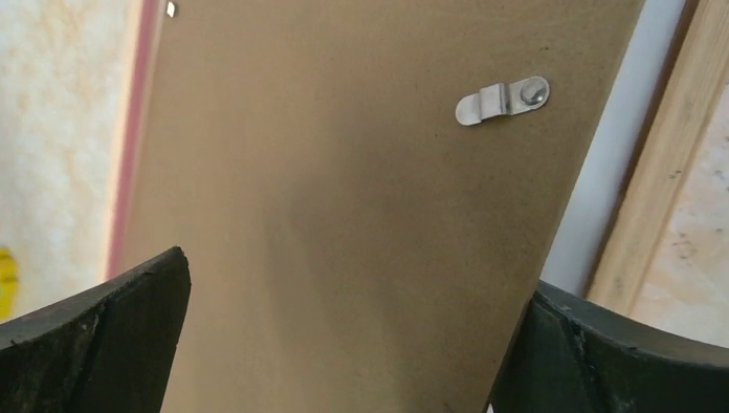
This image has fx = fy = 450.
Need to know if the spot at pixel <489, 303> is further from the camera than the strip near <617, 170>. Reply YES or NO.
NO
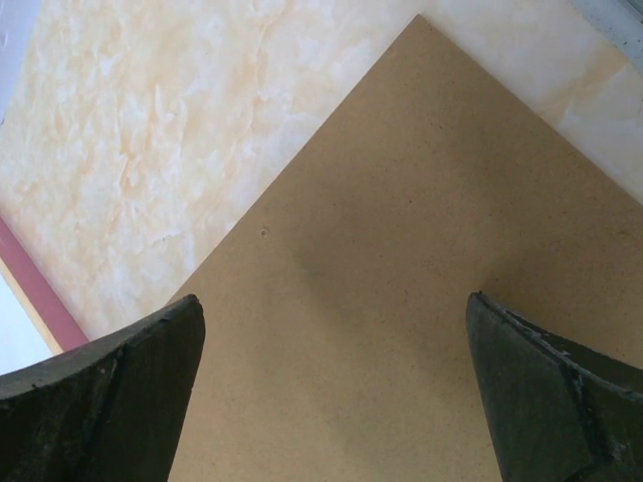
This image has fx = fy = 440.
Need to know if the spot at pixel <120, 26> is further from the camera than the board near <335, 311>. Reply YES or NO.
YES
